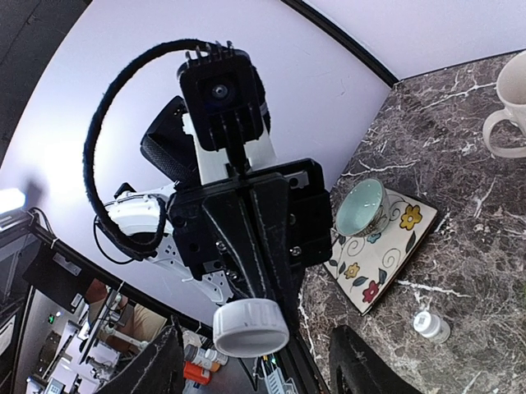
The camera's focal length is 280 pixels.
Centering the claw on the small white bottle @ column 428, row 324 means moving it 19.3 centimetres to the right and 15.0 centimetres down.
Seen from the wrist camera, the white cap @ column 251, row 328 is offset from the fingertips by 0.2 centimetres to the left.
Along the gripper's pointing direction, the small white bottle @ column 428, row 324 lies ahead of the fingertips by 10.5 centimetres.
